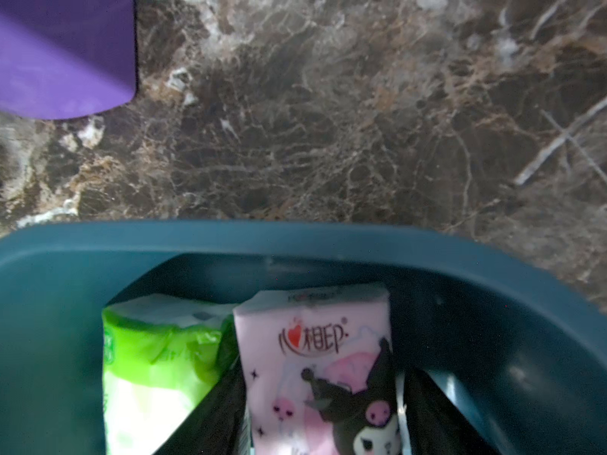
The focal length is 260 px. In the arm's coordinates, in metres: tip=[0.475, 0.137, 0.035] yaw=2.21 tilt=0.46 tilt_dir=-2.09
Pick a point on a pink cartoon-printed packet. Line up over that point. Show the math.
Pink cartoon-printed packet: pixel (316, 374)
Spot straight below the gripper: (323, 378)
Error right in the picture ≈ 0.002 m
Error up in the picture ≈ 0.015 m
Picture right, in the arm's axes = (cos(yaw), sin(yaw)) = (cos(2.21), sin(2.21)) = (-0.597, 0.803)
Picture up, in the arm's axes = (-sin(yaw), cos(yaw)) = (-0.803, -0.597)
Move = error right * picture right + error up * picture up = 0.002 * (-0.597, 0.803) + 0.015 * (-0.803, -0.597) = (-0.013, -0.007) m
Goal = tip + move = (0.475, 0.137) + (-0.013, -0.007) = (0.462, 0.130) m
Length of the move = sqrt((-0.013)^2 + (-0.007)^2) = 0.015 m
Already lined up (within 0.02 m)? 0.015 < 0.02, so yes
